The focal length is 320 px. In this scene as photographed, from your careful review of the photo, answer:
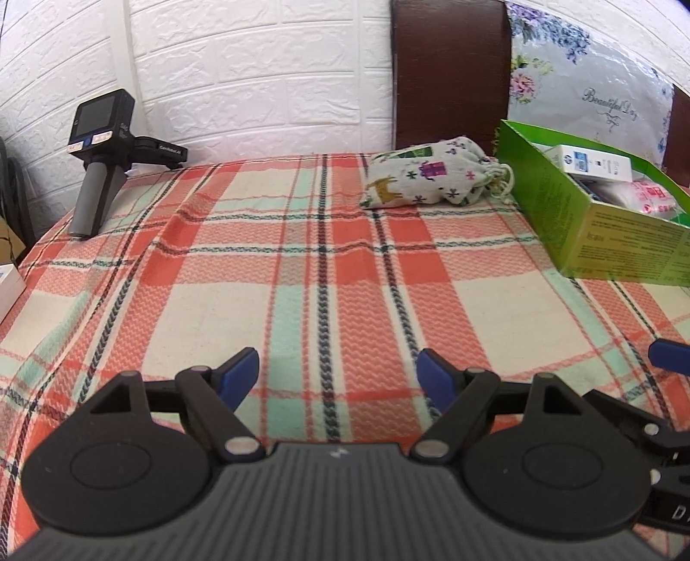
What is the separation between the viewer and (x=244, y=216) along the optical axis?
0.27 m

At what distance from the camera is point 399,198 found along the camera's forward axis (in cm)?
26.9

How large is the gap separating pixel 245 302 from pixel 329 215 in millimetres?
116

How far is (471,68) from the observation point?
0.33 meters

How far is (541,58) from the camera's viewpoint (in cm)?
30.6

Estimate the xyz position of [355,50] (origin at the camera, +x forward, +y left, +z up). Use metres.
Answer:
(0.340, -0.024, 0.292)

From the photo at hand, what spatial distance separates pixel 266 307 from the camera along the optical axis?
19.2 centimetres

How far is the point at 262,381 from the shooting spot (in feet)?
0.50

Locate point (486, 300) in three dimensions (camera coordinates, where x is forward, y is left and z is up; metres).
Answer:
(0.189, -0.095, -0.015)

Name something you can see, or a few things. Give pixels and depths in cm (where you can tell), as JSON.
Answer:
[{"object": "printed cloth drawstring pouch", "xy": [432, 177], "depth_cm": 25.5}, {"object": "open green box", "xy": [560, 215], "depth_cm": 19.8}, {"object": "white carton", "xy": [595, 162], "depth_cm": 24.4}, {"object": "floral pillow", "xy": [595, 81]}]

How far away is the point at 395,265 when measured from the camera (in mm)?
219

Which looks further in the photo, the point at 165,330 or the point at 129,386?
the point at 165,330

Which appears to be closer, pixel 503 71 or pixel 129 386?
pixel 129 386

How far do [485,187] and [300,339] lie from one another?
0.775ft

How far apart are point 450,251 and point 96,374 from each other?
0.835 feet

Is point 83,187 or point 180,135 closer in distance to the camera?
point 83,187

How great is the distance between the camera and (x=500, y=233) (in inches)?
9.55

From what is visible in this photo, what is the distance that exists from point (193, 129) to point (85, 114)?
0.548 ft
